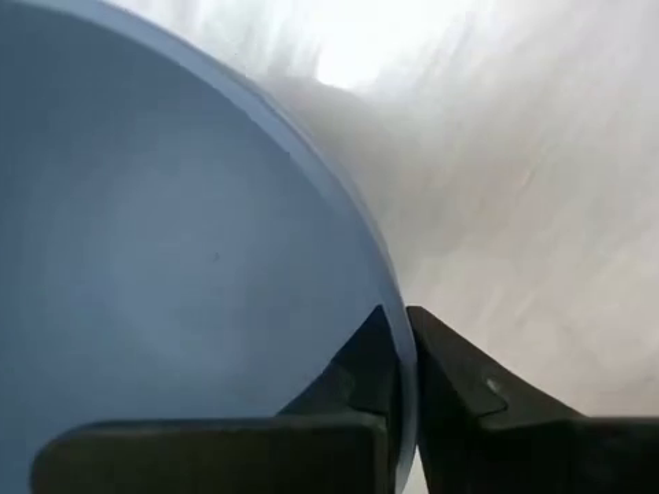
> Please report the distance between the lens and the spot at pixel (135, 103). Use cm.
11.4 centimetres
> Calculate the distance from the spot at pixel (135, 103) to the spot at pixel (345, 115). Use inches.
2.4 inches
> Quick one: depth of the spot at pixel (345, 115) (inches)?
5.7 inches
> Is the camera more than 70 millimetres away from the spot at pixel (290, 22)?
yes
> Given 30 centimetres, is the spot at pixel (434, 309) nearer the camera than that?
yes
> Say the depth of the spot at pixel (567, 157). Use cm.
13.7 centimetres
